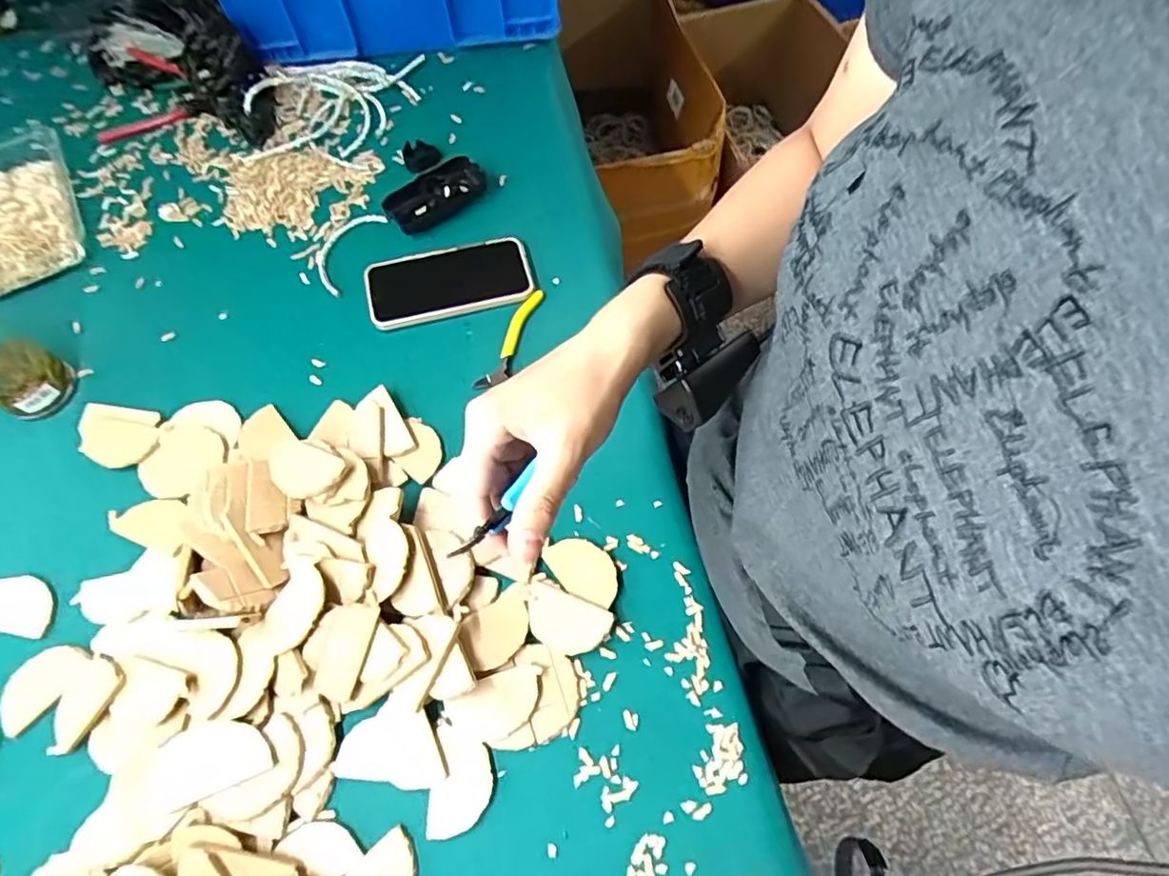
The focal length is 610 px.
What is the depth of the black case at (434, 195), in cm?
66.3
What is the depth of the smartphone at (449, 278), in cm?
62.1
